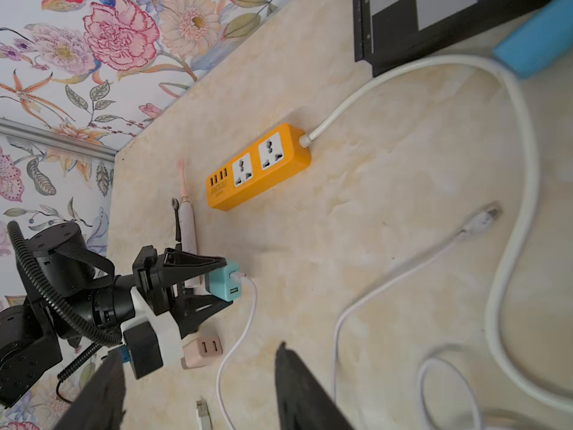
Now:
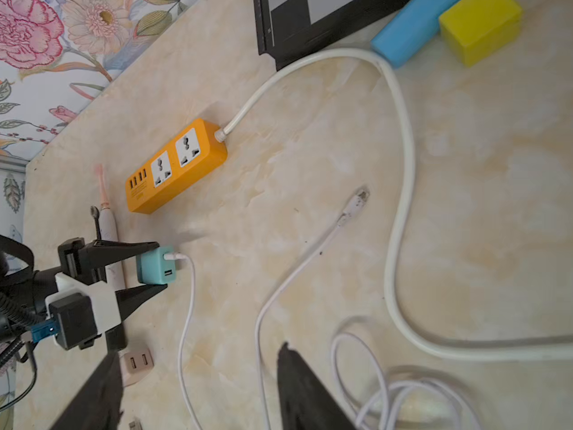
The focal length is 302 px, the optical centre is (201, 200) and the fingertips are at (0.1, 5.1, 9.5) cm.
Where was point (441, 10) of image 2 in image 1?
out of view
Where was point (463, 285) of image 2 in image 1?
out of view
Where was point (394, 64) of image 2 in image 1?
[521, 74]
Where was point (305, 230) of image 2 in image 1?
[394, 246]
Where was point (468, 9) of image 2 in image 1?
out of view
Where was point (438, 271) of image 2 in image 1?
[557, 310]
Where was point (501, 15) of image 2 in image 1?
out of view
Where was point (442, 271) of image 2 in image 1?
[563, 312]
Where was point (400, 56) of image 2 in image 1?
[530, 66]
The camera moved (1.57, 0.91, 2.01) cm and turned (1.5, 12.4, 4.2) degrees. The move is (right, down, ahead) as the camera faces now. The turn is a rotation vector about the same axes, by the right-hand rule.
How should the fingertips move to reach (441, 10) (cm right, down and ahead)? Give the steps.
Same point in image 1: out of view, so can't triangulate
Depth ≈ 21.0 cm
Right of the camera ≈ 16.8 cm
Down from the camera ≈ -12.3 cm
From the fingertips = (right, down, depth) − fingertips = (16.8, -12.3, 21.0) − (0.1, 5.1, 9.5) = (16.7, -17.4, 11.5) cm
Would closing now pinch that exact spot? no
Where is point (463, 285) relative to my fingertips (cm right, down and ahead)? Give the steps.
Same point in image 1: out of view, so can't triangulate
Depth ≈ 20.1 cm
Right of the camera ≈ 17.5 cm
Down from the camera ≈ 5.3 cm
From the fingertips = (right, down, depth) − fingertips = (17.5, 5.3, 20.1) − (0.1, 5.1, 9.5) = (17.4, 0.2, 10.6) cm
Would closing now pinch that exact spot? no
